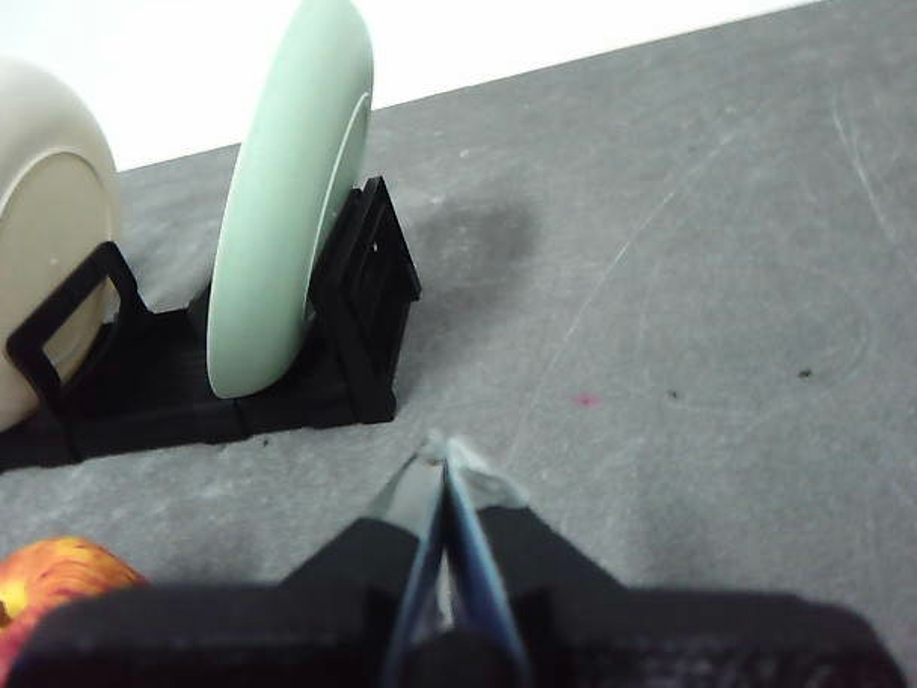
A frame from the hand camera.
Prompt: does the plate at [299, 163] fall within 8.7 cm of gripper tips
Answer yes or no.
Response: No

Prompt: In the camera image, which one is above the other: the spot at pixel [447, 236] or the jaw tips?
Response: The spot at pixel [447, 236]

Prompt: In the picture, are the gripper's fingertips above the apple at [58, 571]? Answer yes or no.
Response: Yes

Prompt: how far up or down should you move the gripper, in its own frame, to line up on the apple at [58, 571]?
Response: Down 3.0 in

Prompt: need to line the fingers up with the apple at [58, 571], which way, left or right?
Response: Left

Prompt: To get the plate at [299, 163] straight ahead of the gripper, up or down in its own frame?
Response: Up

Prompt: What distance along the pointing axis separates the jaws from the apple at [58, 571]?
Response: 2.2 in

